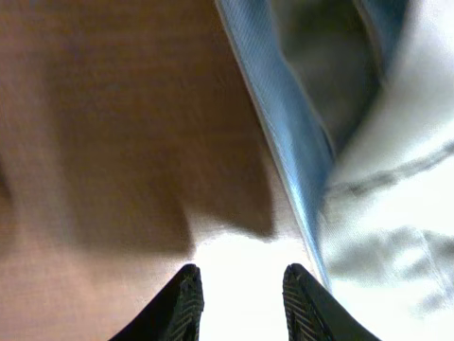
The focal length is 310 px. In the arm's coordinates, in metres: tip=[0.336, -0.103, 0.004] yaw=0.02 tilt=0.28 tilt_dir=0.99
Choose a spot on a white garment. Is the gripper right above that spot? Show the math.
White garment: pixel (431, 236)
Where the gripper would land: (233, 254)
Error right in the image ≈ 0.072 m
Error up in the image ≈ 0.007 m
Image right, in the arm's axes = (cos(yaw), sin(yaw)) = (cos(0.02), sin(0.02)) = (1.000, 0.020)
Image up, in the arm's axes = (-sin(yaw), cos(yaw)) = (-0.020, 1.000)
Move = error right × image right + error up × image up = 0.072 × (1.000, 0.020) + 0.007 × (-0.020, 1.000) = (0.072, 0.008) m
New position = tip + move = (0.336, -0.103) + (0.072, 0.008) = (0.408, -0.095) m
Distance to move = √(0.072² + 0.008²) = 0.072 m
Lined up (within 0.02 m)? 0.072 ≥ 0.02, so no
